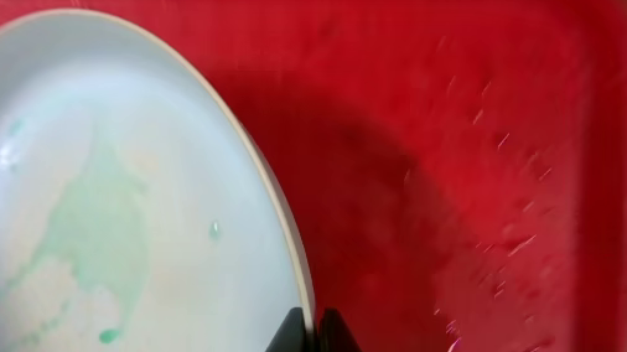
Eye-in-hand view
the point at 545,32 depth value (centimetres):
19.0
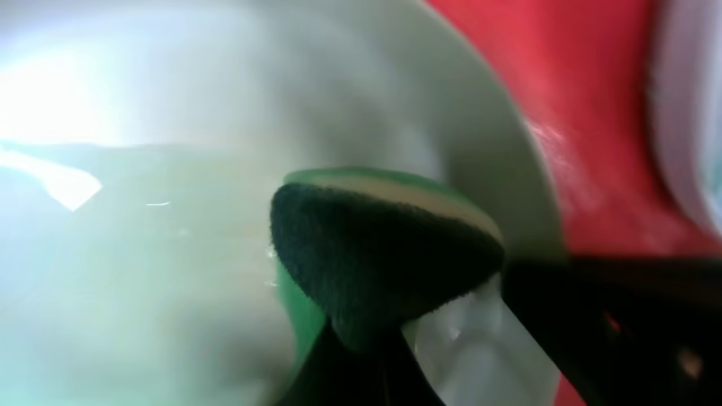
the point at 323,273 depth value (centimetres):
8.1
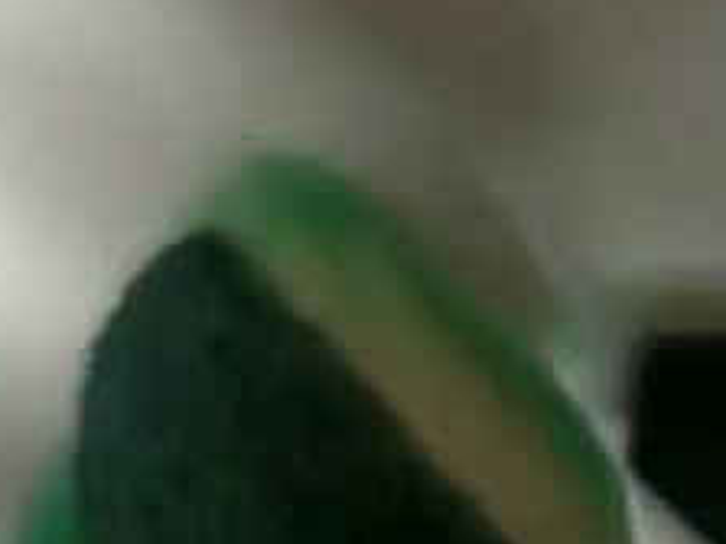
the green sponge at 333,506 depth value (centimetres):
7.8
